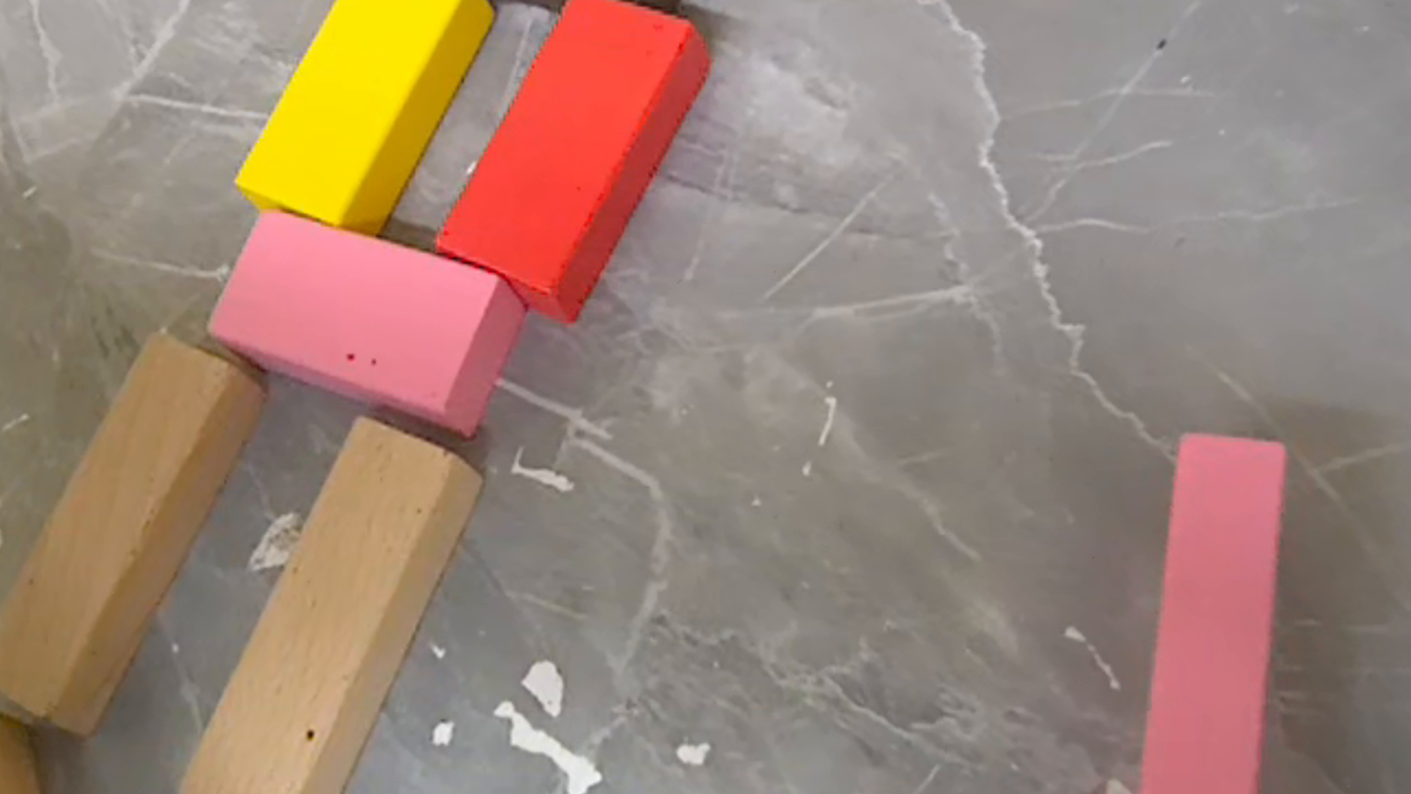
Give the depth of the short pink brick seen at (390, 324) relative to the camera. (Unit: inches) Reply in plain English.
Estimated at 11.6 inches.

Would the short pink brick seen at (390, 324) make it through a 0.7 inches-wide passage? Write 1 for yes and 0 for no.
0

So how far is the yellow wooden block seen at (405, 31) from the short pink brick seen at (390, 324), in inches? Reply in plain English.
Approximately 2.6 inches.

Say the depth of the yellow wooden block seen at (405, 31). (Unit: inches) Reply in plain English.
Maybe 12.6 inches.

